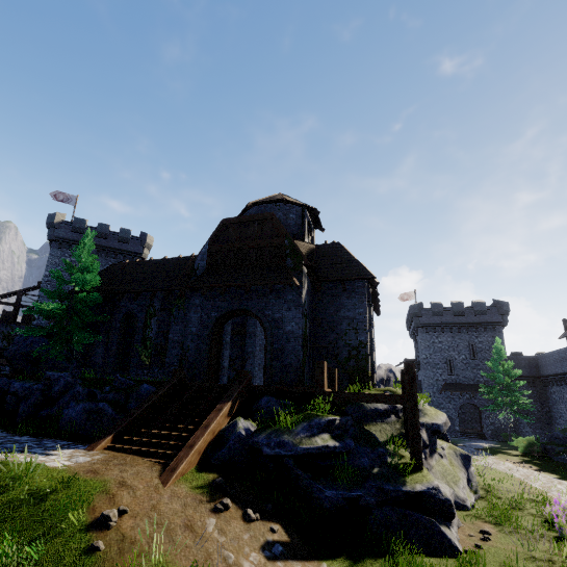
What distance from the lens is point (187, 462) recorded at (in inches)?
337

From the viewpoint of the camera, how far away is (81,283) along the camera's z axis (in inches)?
790

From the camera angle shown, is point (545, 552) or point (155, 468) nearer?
point (155, 468)

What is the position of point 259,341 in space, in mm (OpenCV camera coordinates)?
(-1982, 4655, 26219)

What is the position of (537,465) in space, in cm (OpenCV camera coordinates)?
(1812, 1312, 2480)

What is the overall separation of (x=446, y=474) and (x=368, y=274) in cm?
955

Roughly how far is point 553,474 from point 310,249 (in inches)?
823

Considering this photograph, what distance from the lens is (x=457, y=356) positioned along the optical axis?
45.2m

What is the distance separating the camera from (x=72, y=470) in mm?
7561

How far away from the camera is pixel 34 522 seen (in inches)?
234

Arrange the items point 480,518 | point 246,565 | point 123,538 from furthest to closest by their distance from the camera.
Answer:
point 480,518, point 246,565, point 123,538

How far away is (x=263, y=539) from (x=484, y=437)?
145 feet

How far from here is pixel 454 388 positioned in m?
43.7

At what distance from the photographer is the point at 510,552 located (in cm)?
934

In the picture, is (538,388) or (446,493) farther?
(538,388)

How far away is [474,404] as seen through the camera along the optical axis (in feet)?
141

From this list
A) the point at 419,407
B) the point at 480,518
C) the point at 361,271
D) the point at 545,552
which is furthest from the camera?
the point at 361,271

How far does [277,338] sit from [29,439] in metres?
9.90

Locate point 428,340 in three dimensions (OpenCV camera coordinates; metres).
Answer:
(19.62, 7.92, 46.69)

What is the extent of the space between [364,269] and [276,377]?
768cm

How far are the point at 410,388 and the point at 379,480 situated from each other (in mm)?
3050

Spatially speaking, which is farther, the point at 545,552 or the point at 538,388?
the point at 538,388

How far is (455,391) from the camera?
43.3 meters
